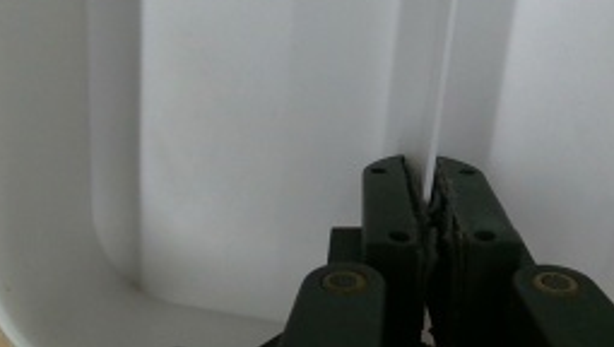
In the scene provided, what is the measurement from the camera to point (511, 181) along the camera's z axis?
170 mm

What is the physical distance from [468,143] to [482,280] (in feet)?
0.33

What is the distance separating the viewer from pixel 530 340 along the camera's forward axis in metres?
0.06

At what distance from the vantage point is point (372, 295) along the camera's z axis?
0.230 ft

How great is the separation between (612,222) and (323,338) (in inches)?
5.73

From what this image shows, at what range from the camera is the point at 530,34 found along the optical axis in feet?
0.52

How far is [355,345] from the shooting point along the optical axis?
60 mm

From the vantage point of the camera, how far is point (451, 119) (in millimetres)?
169

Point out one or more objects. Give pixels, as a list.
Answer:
- thin white divider wall [444, 68]

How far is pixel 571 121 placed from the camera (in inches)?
6.35

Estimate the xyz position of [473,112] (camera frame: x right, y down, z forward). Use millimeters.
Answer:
(55, -20, 167)

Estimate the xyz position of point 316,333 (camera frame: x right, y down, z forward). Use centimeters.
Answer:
(0.1, 1.9, 6.3)

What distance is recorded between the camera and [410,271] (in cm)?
8.0
